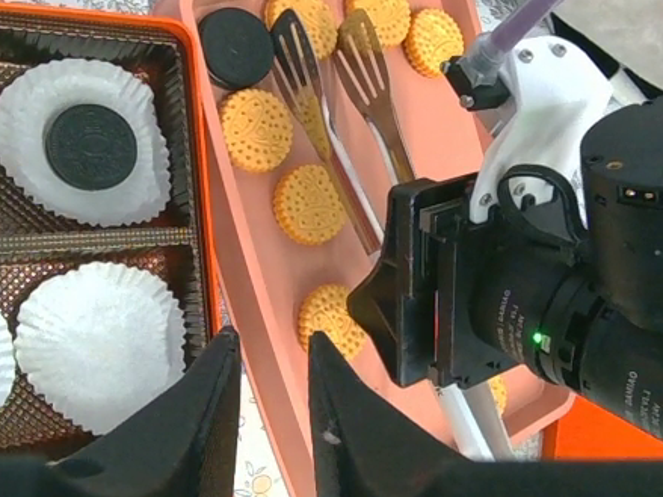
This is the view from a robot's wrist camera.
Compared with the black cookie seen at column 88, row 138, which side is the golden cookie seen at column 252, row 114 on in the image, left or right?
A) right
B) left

A) right

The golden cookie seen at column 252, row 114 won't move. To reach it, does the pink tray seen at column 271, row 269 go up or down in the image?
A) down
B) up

B) up

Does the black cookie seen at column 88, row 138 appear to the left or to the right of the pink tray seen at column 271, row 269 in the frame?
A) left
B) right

A) left

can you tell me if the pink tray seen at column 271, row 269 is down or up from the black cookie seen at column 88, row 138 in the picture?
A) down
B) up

A) down

